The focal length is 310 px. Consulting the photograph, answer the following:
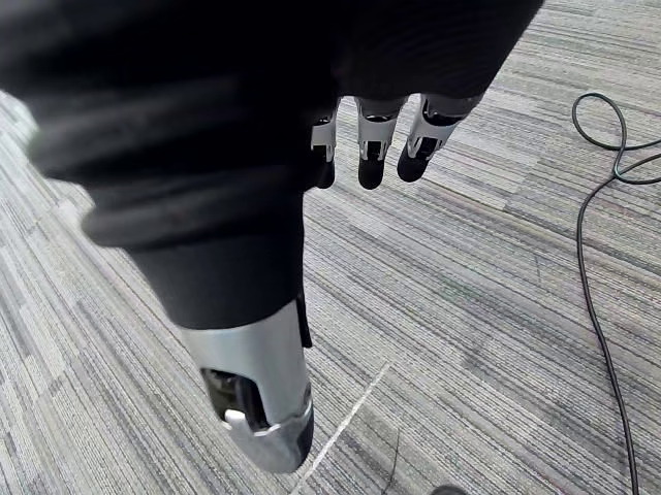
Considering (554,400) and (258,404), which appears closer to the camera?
(258,404)

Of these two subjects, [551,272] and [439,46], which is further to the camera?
[551,272]

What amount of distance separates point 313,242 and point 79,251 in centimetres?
62.3

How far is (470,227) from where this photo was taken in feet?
1.81

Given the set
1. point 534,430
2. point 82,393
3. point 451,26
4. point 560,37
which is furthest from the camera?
point 560,37

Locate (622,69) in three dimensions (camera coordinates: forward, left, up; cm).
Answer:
(60.9, -60.0, 37.3)

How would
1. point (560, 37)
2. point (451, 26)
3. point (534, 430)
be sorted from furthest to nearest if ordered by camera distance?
1. point (560, 37)
2. point (534, 430)
3. point (451, 26)

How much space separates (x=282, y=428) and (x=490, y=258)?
532mm

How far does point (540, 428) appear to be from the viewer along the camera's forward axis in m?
0.39

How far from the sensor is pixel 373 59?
0.225 feet

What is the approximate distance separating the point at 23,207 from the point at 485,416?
1316 mm

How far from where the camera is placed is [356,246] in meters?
0.60

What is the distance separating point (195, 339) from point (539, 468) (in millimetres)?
484

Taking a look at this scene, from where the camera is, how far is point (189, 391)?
531 millimetres

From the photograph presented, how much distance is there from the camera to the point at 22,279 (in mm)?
799

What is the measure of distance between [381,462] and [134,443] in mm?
399

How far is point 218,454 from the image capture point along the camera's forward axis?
1.543 ft

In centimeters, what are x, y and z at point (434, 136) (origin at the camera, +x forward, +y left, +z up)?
(15.4, -5.5, 5.9)

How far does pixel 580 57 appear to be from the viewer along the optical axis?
655 millimetres

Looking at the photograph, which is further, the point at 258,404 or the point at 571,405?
the point at 571,405

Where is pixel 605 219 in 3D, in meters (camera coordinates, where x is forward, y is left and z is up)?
(0.487, -0.445, 0.058)

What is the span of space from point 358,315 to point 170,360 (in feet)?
1.16

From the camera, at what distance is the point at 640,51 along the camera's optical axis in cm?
61.8
